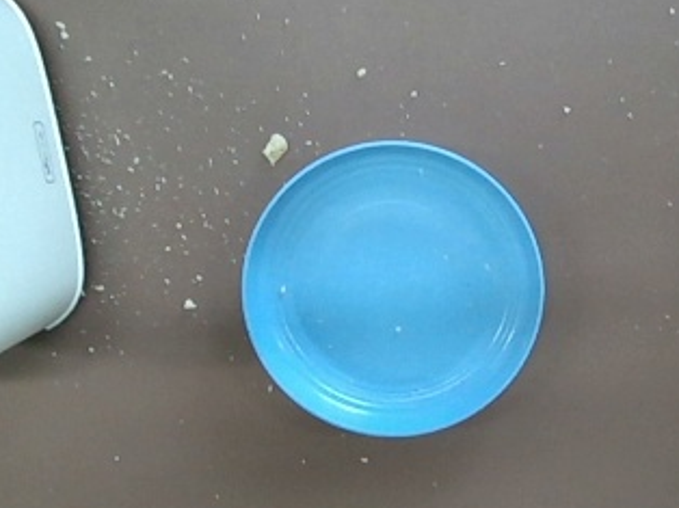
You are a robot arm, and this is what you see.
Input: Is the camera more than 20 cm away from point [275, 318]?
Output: yes
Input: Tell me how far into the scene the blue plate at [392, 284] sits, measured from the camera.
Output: 56 cm
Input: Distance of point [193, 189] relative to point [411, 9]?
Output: 19 cm
